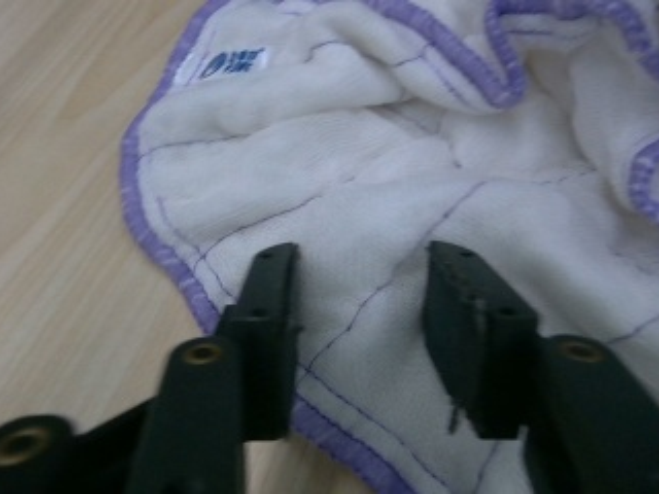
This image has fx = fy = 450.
<question>Am I right that the spot at (25, 233) is closer to the camera than the spot at (241, 274), or not? True or false?</question>
<answer>false</answer>
<question>Does the spot at (579, 256) or the spot at (19, 83) sit farther from the camera?</question>
<answer>the spot at (19, 83)</answer>
<question>Estimate the distance from the camera to the spot at (349, 33). Roughly is fine.</question>
<answer>about 13 cm</answer>
<question>Where along the depth axis is the spot at (328, 464), counting from the camera? Roughly is fine.</question>
<answer>about 10 cm</answer>
<question>Give me the depth of the spot at (429, 381). Roughly is fine.</question>
<answer>about 9 cm</answer>
